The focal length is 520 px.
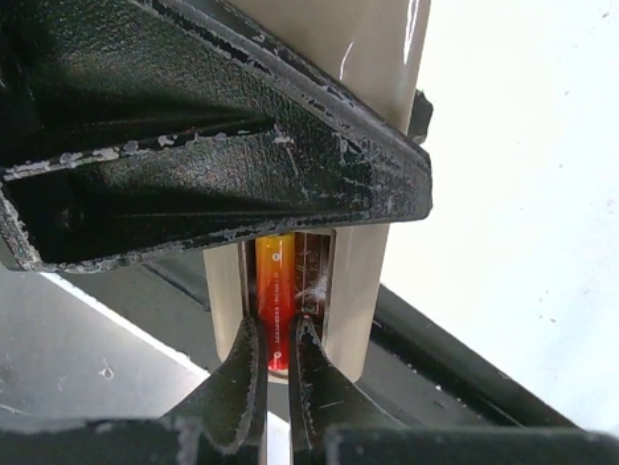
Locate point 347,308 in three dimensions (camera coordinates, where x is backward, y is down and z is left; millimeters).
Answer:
(-137, 20, -10)

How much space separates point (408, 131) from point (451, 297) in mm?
288

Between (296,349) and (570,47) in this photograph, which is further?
(570,47)

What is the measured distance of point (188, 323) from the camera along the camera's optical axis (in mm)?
413

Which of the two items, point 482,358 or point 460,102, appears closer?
point 460,102

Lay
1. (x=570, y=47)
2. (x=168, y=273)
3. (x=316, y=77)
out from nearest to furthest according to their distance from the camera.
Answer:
(x=316, y=77) → (x=570, y=47) → (x=168, y=273)

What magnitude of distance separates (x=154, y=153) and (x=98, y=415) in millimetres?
453

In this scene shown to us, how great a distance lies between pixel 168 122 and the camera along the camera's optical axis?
0.332ft

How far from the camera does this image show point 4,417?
50.2cm

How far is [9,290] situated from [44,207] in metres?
0.383

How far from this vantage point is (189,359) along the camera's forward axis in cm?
43.0

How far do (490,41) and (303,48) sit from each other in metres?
0.236

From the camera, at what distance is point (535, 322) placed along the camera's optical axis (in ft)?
1.224

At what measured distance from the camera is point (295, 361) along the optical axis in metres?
0.106

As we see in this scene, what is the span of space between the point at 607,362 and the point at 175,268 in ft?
1.075

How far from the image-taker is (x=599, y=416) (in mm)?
403

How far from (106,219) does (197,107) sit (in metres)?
0.033

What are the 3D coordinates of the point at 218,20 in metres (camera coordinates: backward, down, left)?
(-0.090, -0.036, 0.016)

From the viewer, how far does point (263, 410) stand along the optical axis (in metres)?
0.083

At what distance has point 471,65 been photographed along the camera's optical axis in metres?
0.305

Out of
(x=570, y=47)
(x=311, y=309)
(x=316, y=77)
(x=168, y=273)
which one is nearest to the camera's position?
(x=316, y=77)

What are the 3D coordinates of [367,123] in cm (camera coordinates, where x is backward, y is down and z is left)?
(-9.9, -2.0, -1.1)

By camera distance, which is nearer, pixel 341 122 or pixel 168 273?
pixel 341 122
